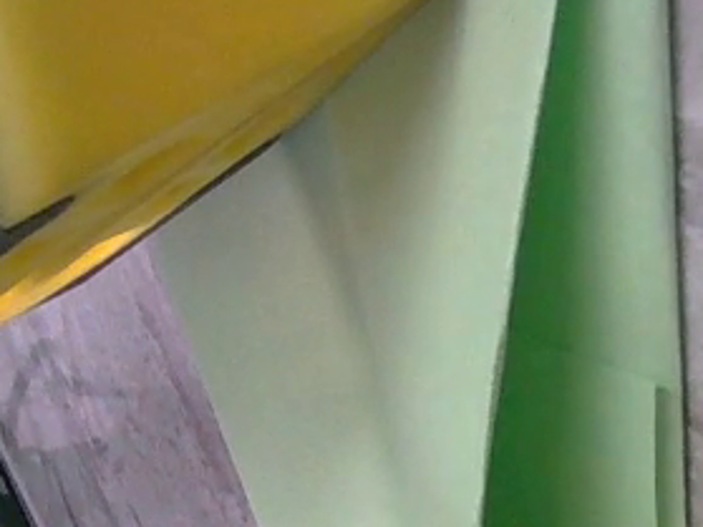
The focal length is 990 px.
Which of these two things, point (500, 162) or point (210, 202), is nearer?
point (500, 162)

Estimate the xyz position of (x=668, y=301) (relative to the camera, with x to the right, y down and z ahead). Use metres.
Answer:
(0.023, 0.003, 0.069)

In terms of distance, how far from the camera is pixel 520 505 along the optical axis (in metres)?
0.088

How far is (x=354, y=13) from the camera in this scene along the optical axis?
0.239 ft

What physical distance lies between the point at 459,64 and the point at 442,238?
17 mm

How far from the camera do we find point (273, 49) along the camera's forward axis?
7.0 cm

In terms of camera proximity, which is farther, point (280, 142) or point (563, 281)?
point (280, 142)

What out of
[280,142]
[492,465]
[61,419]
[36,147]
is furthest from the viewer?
[61,419]

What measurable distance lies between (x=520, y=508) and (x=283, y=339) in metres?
0.047

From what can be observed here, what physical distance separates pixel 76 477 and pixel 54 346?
3.7cm

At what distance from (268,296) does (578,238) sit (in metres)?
0.060

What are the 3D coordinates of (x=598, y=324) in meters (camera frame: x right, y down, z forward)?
(0.019, 0.005, 0.075)

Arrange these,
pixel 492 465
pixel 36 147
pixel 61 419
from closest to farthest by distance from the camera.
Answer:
pixel 36 147 < pixel 492 465 < pixel 61 419

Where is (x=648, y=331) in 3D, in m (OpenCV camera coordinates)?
(0.022, 0.005, 0.071)

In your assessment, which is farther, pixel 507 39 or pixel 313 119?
pixel 313 119

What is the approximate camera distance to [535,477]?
0.280 ft

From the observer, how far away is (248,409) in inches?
5.38

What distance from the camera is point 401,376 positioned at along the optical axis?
103mm

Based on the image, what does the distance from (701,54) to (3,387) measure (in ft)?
1.127

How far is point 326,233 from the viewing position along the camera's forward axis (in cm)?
11.3

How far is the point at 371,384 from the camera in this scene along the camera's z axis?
110mm

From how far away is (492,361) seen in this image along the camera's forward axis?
0.088 metres
